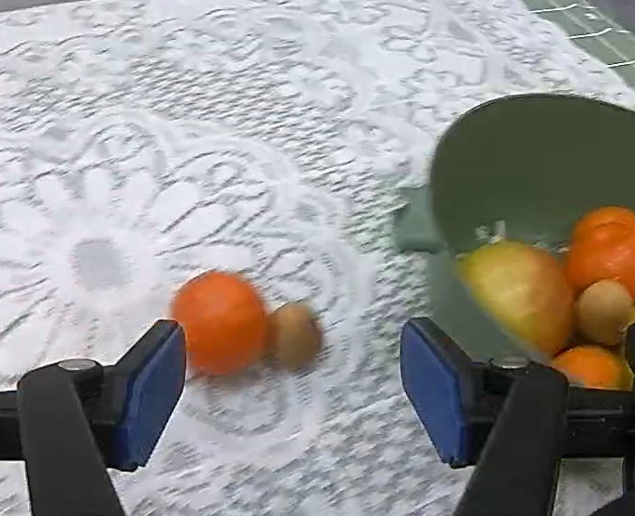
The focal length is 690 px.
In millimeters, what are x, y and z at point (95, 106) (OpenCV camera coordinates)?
(-143, -95, 420)

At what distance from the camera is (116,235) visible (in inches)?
13.65

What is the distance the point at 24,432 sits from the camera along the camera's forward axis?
83mm

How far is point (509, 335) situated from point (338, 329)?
0.369 ft

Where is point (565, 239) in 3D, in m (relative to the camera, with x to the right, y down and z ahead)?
(0.142, -0.008, 0.381)

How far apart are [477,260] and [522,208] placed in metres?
0.10

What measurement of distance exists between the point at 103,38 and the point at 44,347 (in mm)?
276

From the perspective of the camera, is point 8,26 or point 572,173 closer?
point 572,173

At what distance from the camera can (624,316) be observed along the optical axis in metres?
0.28

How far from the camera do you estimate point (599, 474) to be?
284mm

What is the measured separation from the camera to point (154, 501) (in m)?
0.25

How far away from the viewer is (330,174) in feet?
1.32

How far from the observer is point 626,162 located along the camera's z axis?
35.5 cm

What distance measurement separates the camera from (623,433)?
95mm

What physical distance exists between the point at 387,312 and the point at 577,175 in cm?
13.4

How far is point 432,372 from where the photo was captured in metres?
0.12

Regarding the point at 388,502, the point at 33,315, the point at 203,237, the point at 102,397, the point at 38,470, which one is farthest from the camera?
the point at 203,237

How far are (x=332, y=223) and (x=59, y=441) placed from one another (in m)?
0.30

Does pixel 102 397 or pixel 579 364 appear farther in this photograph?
pixel 579 364

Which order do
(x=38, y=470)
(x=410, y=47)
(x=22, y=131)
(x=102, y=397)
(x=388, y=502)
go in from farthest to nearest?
(x=410, y=47) > (x=22, y=131) > (x=388, y=502) > (x=102, y=397) > (x=38, y=470)

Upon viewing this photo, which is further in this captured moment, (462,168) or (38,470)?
(462,168)

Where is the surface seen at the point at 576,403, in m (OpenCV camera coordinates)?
(0.039, 0.023, 0.100)

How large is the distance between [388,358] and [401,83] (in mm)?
238
